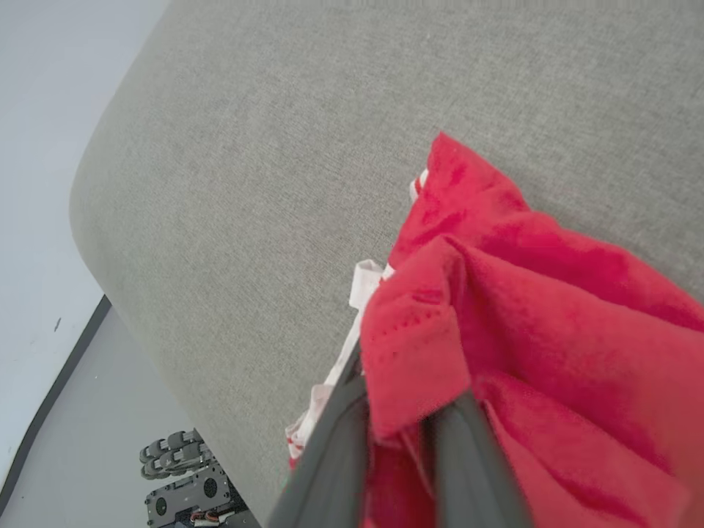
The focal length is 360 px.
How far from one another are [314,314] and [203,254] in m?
0.11

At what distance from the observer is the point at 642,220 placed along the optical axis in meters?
0.13

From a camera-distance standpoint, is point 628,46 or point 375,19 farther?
point 375,19

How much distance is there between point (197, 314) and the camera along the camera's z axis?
0.864 feet

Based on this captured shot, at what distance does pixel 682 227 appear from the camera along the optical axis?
121 millimetres

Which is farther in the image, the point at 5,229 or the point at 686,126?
the point at 5,229

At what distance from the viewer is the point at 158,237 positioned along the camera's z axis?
0.30 meters

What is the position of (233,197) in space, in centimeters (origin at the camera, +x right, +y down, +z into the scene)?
(-8.0, -4.5, 25.7)

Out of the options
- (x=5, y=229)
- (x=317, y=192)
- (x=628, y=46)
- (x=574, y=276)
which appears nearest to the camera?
(x=574, y=276)

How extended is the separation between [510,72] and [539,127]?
0.120 ft

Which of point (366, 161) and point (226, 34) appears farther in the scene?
point (226, 34)

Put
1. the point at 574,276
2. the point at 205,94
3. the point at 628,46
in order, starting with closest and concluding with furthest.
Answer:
1. the point at 574,276
2. the point at 628,46
3. the point at 205,94

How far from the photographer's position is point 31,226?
0.79 metres

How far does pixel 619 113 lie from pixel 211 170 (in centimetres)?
25.5

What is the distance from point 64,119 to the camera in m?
0.75

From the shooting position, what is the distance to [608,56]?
0.489 ft

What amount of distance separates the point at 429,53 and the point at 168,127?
23.9 cm

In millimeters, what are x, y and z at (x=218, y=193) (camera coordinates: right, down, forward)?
(-93, -50, 267)

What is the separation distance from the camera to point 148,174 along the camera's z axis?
331mm

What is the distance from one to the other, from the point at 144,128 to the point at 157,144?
0.127ft

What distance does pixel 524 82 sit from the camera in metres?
0.17

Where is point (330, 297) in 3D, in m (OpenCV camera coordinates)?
(-0.011, 0.018, 0.197)

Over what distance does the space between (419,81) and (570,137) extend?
8.9 centimetres
